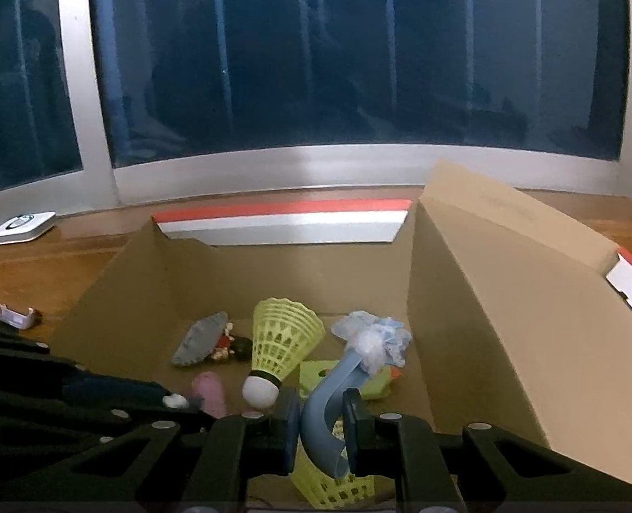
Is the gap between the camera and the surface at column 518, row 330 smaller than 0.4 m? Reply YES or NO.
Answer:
YES
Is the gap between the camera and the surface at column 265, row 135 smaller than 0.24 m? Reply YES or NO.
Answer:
NO
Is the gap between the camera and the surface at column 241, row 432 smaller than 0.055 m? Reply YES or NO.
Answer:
NO
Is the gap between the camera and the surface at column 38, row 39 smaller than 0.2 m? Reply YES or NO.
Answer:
NO
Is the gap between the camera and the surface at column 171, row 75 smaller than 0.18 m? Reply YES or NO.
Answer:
NO
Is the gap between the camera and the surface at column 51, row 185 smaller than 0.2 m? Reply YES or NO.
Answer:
NO
